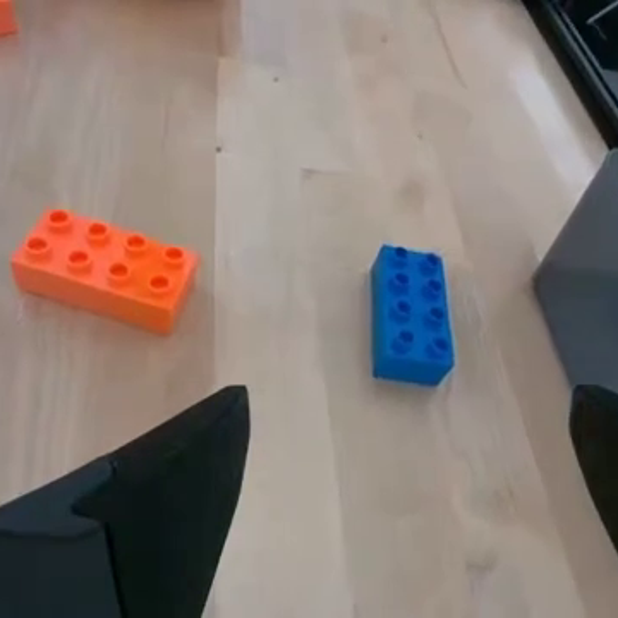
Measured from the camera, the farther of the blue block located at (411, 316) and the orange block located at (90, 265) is the blue block.
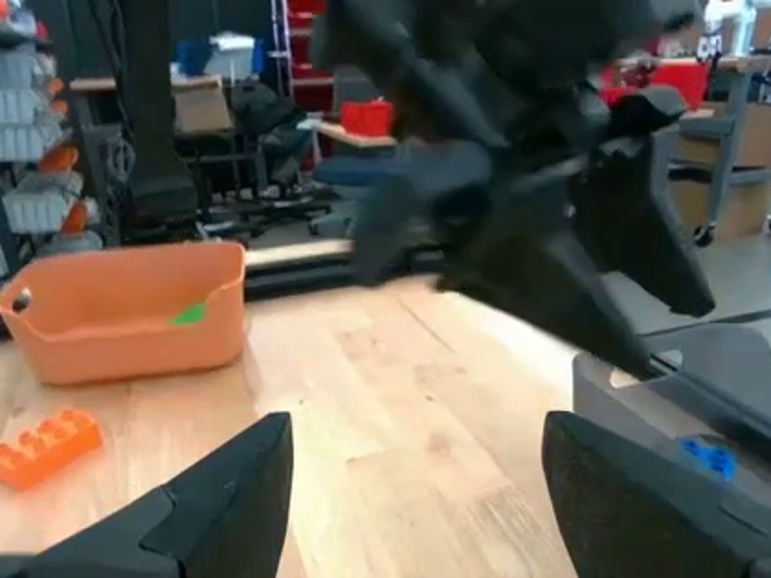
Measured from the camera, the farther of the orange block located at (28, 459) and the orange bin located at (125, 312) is the orange bin.
